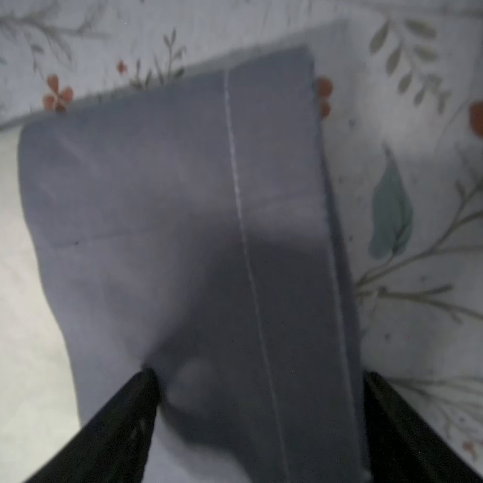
(1) How far should I advance the hand so its fingertips are level with the grey cloth seen at 180,217? Give it in centimeters.
Solution: Roughly 1.3 cm ahead of the tips.
(2) side-to-side offset of the grey cloth seen at 180,217 from fingertips
Give it in centimeters.
Solution: Probably 2.4 cm left.
(3) What vertical jog, in the end effector's frame, puts the fingertips in line with the grey cloth seen at 180,217? Give it in centimeters.
Solution: Estimate: 5.3 cm up.
